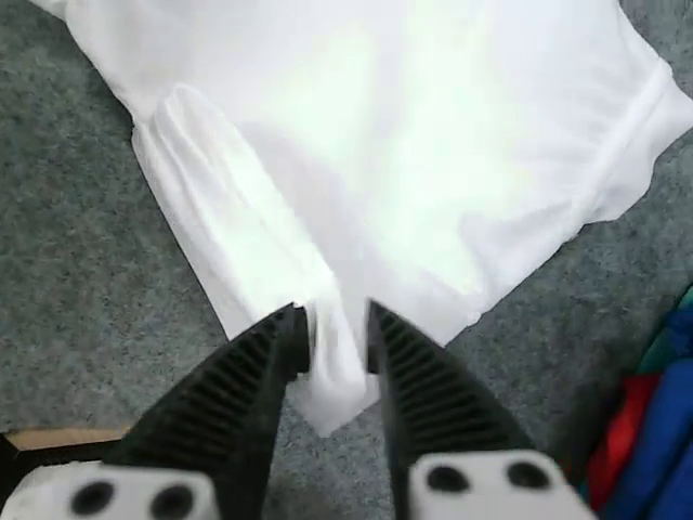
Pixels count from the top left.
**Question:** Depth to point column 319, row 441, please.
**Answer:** approximately 227 mm

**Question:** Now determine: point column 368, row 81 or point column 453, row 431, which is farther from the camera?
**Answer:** point column 368, row 81

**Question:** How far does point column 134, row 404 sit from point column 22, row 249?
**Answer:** approximately 78 mm

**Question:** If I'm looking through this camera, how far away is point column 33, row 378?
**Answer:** approximately 204 mm

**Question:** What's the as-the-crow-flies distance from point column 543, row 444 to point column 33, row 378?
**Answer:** approximately 234 mm

